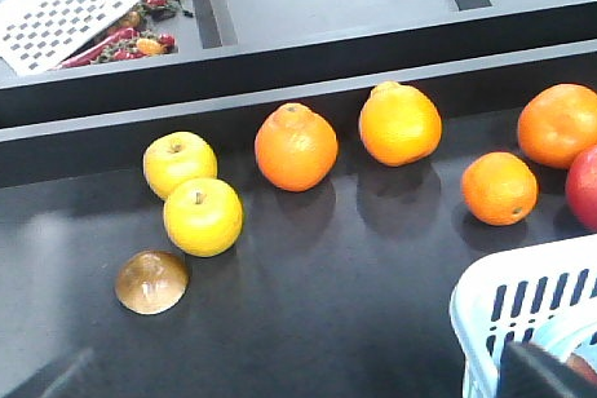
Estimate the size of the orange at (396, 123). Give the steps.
Physical size ~ 9.2 cm
Edge pixels: (369, 96), (428, 154)
Size in pixels = sqrt((428 - 369)**2 + (154 - 96)**2) = 83 px
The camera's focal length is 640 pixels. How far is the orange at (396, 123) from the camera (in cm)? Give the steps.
Distance = focal length * physical size / size in pixels = 640 * 9.2 / 83 = 70.9 cm
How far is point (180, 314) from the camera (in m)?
0.629
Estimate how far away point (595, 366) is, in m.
0.560
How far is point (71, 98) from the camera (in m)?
0.808
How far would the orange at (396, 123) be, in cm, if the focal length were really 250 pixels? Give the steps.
Distance = focal length * physical size / size in pixels = 250 * 9.2 / 83 = 27.7 cm
